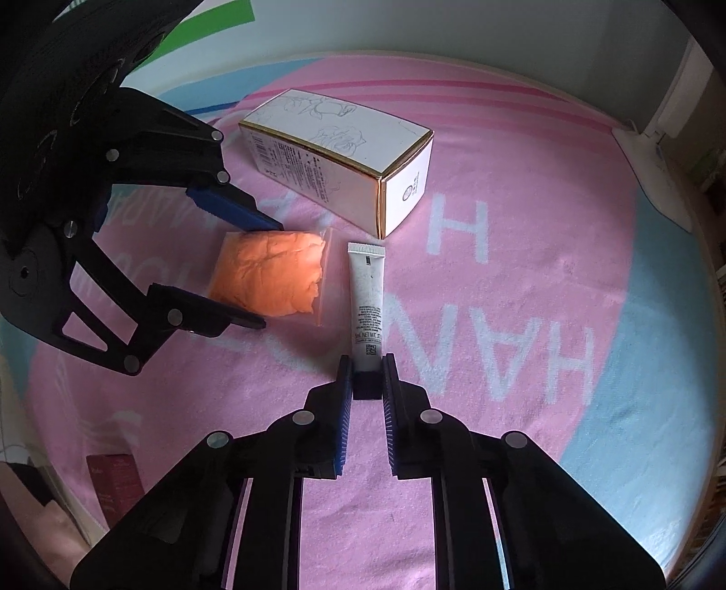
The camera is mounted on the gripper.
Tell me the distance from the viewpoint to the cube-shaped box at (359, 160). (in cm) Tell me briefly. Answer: The cube-shaped box at (359, 160) has a depth from the camera of 11.2 centimeters.
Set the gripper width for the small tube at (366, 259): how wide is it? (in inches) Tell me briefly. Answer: The small tube at (366, 259) measures 0.6 inches across.
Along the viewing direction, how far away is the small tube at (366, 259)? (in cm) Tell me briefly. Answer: The estimated depth of the small tube at (366, 259) from the camera is 14.3 centimeters.
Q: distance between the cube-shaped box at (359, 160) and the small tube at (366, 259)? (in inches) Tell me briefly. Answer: The cube-shaped box at (359, 160) and the small tube at (366, 259) are 2.0 inches apart.
